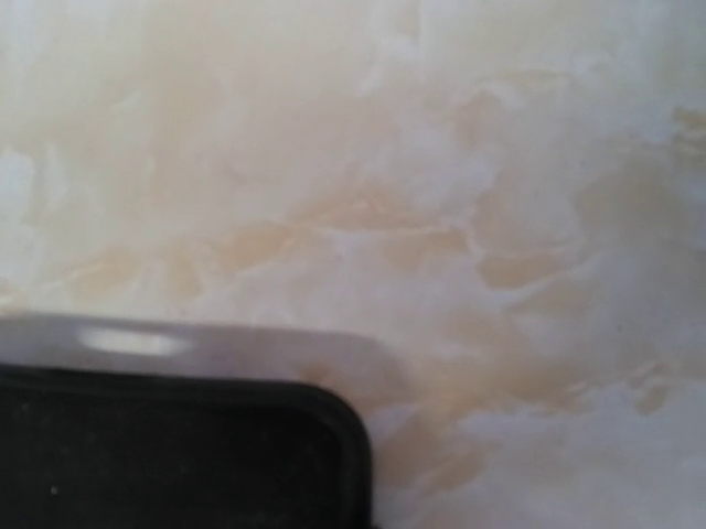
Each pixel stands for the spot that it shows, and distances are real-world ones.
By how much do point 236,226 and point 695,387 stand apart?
9.4 cm

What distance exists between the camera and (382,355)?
104mm

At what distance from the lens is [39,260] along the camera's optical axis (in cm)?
11.5

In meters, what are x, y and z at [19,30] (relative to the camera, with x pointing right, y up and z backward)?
(-0.081, 0.058, -0.120)

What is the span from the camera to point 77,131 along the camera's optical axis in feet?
0.380

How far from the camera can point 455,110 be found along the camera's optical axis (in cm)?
10.4

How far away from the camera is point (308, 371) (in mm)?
105

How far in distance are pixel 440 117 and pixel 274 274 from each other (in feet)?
0.144

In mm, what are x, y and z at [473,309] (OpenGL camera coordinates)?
(23, -8, -102)

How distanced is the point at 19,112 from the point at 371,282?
0.300ft

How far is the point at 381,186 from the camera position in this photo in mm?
106

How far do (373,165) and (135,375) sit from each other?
2.41 inches

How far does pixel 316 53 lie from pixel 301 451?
77 mm

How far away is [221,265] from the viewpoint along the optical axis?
0.109 meters

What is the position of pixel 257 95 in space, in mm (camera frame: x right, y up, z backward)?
(-18, 34, -110)

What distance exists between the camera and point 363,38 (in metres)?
0.108

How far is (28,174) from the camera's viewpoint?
0.117 meters

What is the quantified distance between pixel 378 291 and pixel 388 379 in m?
0.017
